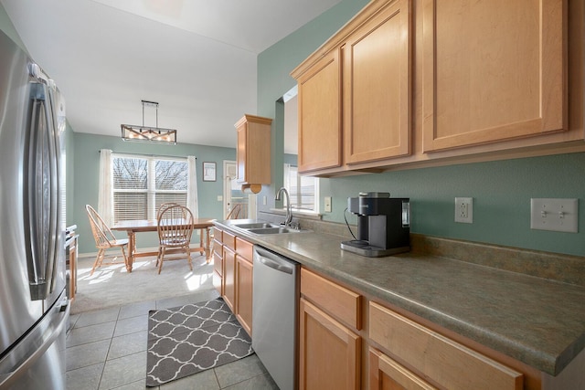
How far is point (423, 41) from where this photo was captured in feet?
3.24

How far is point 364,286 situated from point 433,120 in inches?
26.9

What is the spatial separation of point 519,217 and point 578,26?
2.04 ft

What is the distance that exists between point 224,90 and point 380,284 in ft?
10.9

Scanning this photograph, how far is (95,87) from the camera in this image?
3.17 m

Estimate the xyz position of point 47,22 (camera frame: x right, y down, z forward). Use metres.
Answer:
(-2.07, -1.46, 2.09)

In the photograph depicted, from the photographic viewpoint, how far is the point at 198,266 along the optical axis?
162 inches

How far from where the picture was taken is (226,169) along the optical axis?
6.07 m

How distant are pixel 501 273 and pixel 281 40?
2.67 m

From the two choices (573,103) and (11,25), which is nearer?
(573,103)

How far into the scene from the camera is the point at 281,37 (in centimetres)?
253

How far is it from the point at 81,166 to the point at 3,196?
16.4ft

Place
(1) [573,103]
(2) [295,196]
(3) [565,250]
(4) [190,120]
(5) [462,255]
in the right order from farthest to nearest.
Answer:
(2) [295,196]
(4) [190,120]
(5) [462,255]
(3) [565,250]
(1) [573,103]

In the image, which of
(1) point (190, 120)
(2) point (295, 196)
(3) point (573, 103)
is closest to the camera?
(3) point (573, 103)

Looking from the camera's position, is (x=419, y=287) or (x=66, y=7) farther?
(x=66, y=7)

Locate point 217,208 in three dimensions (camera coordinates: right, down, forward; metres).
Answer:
(-1.83, 0.33, 6.01)

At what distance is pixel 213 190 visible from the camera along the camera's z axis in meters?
5.95

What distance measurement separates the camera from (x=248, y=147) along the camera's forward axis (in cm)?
274

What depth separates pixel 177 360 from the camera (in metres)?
1.73

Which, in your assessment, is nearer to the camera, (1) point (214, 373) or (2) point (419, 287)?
(2) point (419, 287)

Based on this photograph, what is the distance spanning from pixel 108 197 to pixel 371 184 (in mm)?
5296

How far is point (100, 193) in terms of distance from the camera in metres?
4.85

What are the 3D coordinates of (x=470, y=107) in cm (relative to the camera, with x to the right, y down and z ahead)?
(61, -30, 85)
